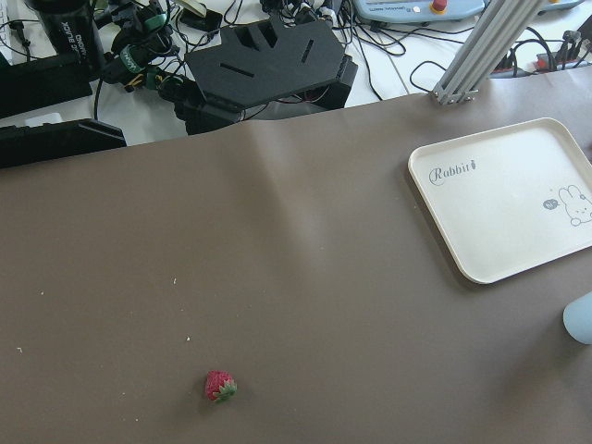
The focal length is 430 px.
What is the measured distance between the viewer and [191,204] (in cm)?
56.6

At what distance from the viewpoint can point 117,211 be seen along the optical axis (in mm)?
546

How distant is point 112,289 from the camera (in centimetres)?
50.6

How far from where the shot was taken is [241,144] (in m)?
0.611

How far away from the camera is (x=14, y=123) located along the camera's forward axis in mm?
677

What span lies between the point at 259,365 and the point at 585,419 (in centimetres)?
41.2

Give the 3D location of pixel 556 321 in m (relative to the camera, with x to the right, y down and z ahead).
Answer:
(0.352, 0.131, 0.581)

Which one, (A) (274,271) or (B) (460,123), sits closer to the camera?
(A) (274,271)

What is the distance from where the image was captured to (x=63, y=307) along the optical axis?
490 millimetres

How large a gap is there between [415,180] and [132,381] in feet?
1.481

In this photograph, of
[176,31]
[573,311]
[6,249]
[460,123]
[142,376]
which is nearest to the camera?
[142,376]

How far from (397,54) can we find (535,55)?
30.9 centimetres

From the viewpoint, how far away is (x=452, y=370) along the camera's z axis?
0.532m

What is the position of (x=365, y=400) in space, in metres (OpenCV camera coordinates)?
(0.081, 0.205, 0.501)

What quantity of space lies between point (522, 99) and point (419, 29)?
301 millimetres

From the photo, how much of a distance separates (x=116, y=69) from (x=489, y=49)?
1.841 ft

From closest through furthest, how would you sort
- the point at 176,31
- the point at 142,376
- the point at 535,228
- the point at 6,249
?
1. the point at 142,376
2. the point at 6,249
3. the point at 535,228
4. the point at 176,31

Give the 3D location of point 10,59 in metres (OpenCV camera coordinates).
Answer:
(-0.484, -0.279, 0.723)

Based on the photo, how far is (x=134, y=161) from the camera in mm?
578

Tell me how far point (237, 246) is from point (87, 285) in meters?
0.181

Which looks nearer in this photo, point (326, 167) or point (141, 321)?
point (141, 321)

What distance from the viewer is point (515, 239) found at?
2.044ft

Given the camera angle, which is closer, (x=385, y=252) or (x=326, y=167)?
(x=385, y=252)
